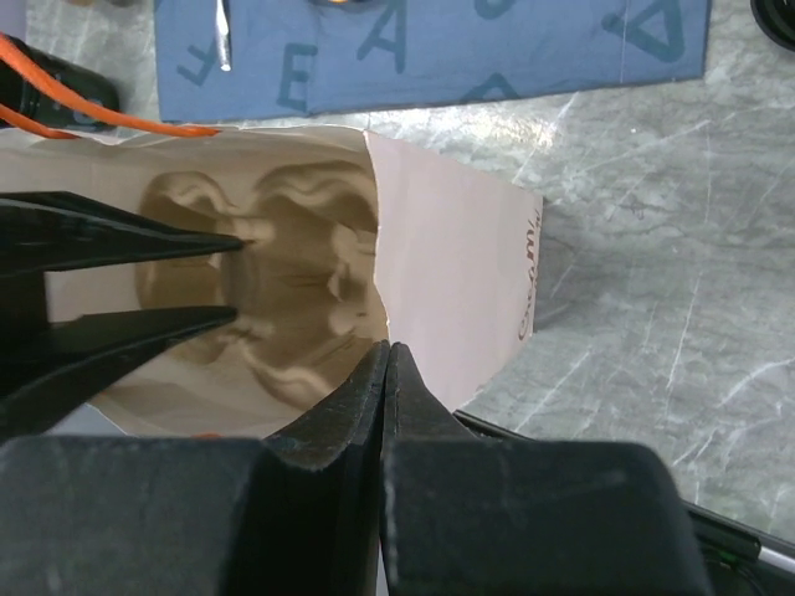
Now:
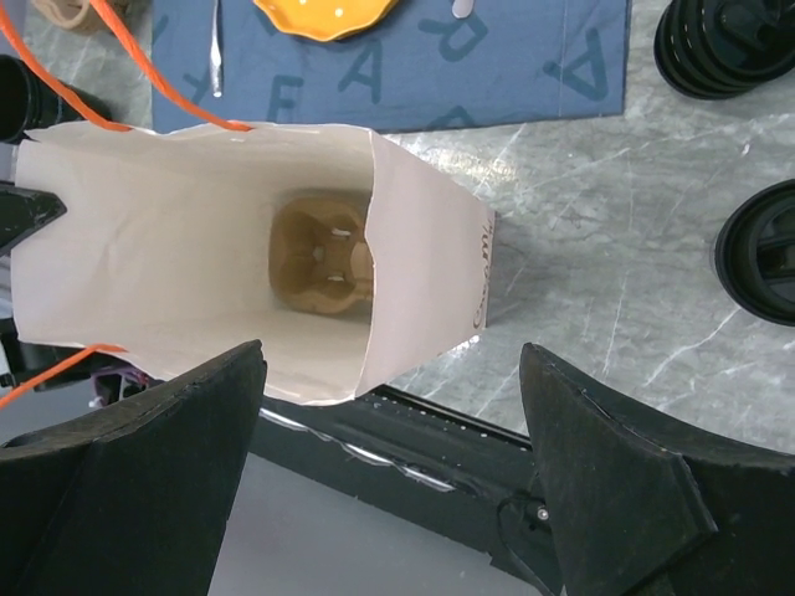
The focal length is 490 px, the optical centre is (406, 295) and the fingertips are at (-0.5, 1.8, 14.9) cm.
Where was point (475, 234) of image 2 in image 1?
[517, 231]
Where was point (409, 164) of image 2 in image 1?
[428, 167]
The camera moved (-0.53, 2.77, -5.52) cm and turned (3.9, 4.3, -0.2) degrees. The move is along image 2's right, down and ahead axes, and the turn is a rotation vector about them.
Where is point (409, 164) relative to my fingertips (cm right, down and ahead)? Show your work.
In image 1: (428, 167)
Lens distortion: small
Corrected for the turn = (428, 167) rotated by (-3.9, -4.3, 0.2) degrees = (392, 202)
Shift in y = 202 - 164 = 38 px
Pixels from centre = 202 - 295 = -93 px
Depth = (focal length * move down - pixels from centre * move ahead) / shift = (490 * 2.77 - (-93) * (-5.52)) / 38 = (1357.3 - 513.36) / 38 = 843.94 / 38 = 22.2 cm
Right of the camera = (x - centre x) * depth / focal length = (409 - 406) * 22.2 / 490 = 0.1 cm
Down from the camera = (y - centre y) * depth / focal length = (164 - 295) * 22.2 / 490 = -5.9 cm
From the fingertips = (right, down, depth) - fingertips = (0.1, -5.9, 22.2) - (-0.5, 1.8, 14.9) = (0.6, -7.7, 7.3) cm
Is that point where the fingertips would close? no
